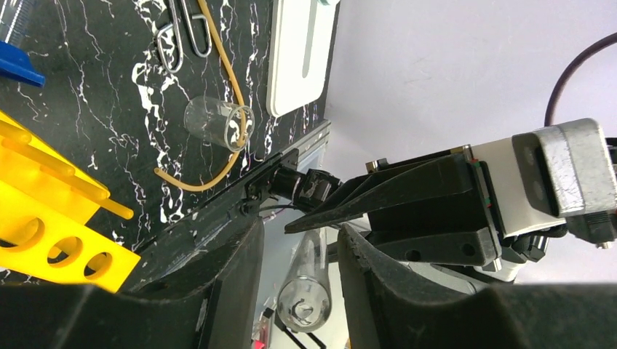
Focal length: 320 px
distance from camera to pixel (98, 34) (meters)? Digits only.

0.264

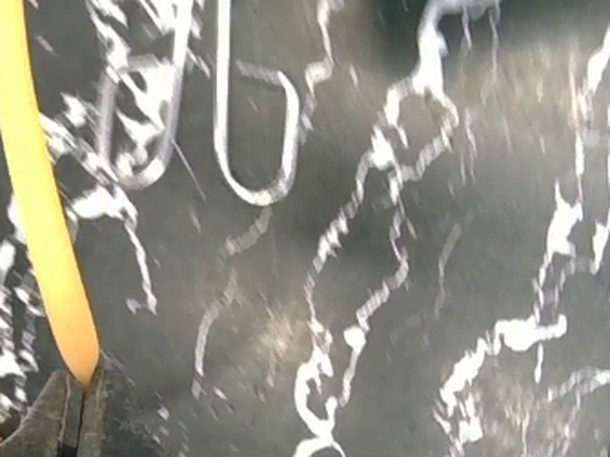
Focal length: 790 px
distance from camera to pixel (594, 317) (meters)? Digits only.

0.298

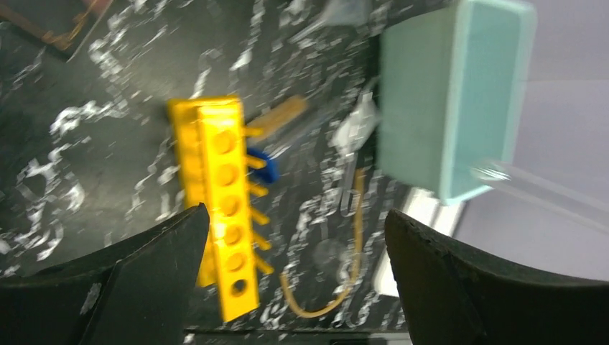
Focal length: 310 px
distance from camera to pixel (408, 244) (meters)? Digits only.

0.115

